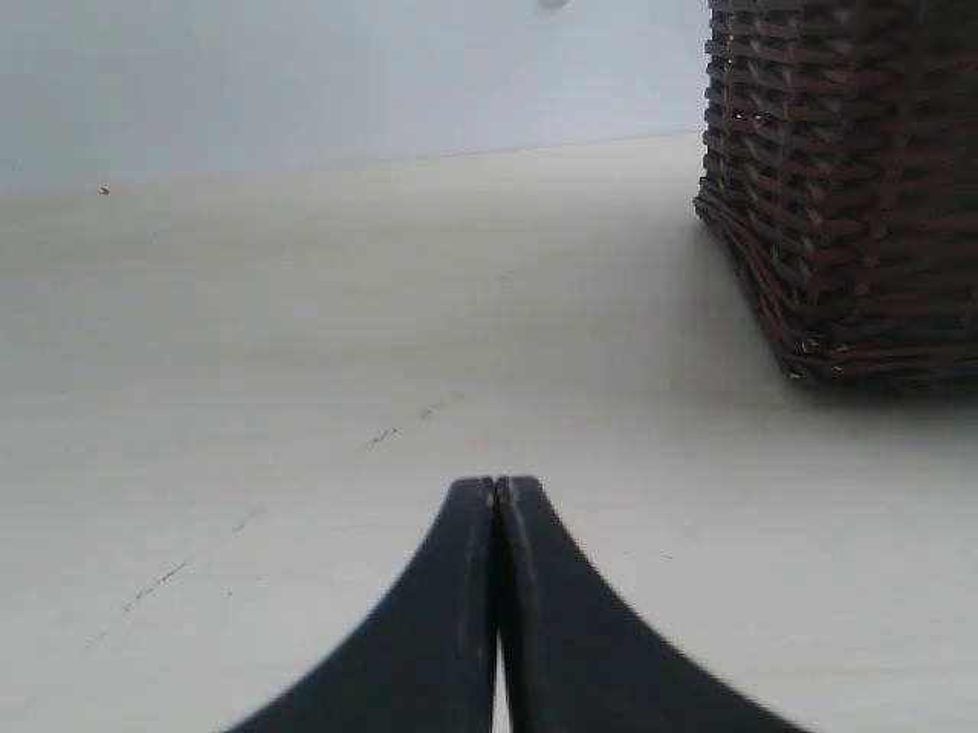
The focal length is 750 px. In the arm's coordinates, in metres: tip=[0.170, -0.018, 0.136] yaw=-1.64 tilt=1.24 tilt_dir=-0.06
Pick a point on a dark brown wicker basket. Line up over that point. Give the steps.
Dark brown wicker basket: at (841, 190)
Going straight down, the gripper lands: below the image
Offset right in the image ≈ 0.161 m
Offset up in the image ≈ 0.241 m
Image right, in the arm's axes = (cos(yaw), sin(yaw)) = (cos(-1.64), sin(-1.64)) = (-0.069, -0.998)
Image up, in the arm's axes = (-sin(yaw), cos(yaw)) = (0.998, -0.069)
Move = offset right × image right + offset up × image up = 0.161 × (-0.069, -0.998) + 0.241 × (0.998, -0.069) = (0.229, -0.177) m
New position = tip + move = (0.170, -0.018) + (0.229, -0.177) = (0.399, -0.195) m
Length of the move = √(0.229² + (-0.177)²) = 0.289 m
Lined up before the move (within 0.02 m)? 0.289 ≥ 0.02, so no
